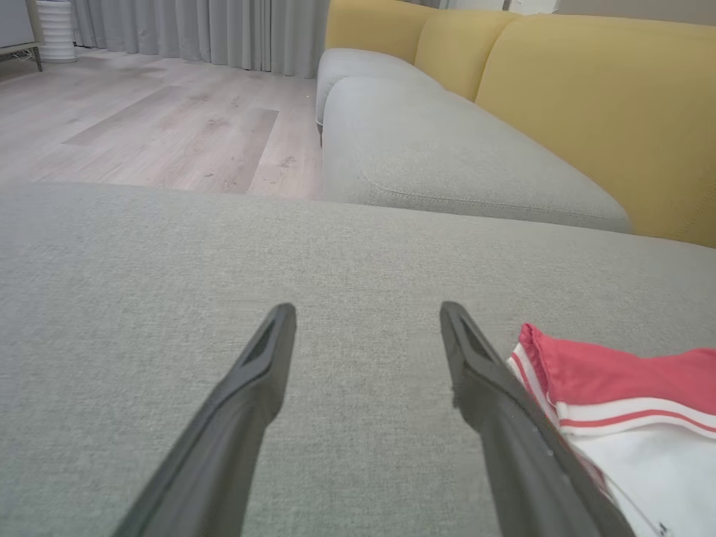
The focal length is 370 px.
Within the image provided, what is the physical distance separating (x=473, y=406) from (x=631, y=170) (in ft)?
2.949

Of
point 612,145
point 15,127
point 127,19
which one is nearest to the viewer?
point 612,145

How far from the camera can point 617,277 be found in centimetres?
35.1

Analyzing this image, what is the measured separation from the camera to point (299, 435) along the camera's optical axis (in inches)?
7.06

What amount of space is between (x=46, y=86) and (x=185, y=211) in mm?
2452

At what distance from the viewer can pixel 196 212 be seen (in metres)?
0.357

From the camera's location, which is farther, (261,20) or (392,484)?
(261,20)

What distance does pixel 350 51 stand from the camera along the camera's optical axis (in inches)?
86.01

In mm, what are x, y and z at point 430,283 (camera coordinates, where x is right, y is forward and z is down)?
(59, 294, 12)

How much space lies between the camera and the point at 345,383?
0.678ft

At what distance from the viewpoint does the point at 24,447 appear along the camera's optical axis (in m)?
0.158

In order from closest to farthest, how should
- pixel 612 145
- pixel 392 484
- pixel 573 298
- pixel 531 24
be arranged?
pixel 392 484 → pixel 573 298 → pixel 612 145 → pixel 531 24

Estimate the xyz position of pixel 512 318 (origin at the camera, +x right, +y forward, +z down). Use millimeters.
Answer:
(117, 270, 38)

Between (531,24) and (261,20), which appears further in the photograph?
(261,20)

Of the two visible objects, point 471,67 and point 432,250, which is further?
point 471,67

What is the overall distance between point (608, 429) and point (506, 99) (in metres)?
1.354

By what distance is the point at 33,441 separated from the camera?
160 millimetres

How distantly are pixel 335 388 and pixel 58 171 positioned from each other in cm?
143.5

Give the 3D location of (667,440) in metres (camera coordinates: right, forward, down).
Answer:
(0.166, 0.182, 0.092)

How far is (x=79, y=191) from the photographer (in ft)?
1.220

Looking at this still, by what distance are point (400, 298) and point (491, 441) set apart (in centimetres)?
20.0

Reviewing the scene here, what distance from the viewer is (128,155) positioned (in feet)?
4.513

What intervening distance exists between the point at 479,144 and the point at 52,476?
31.57 inches
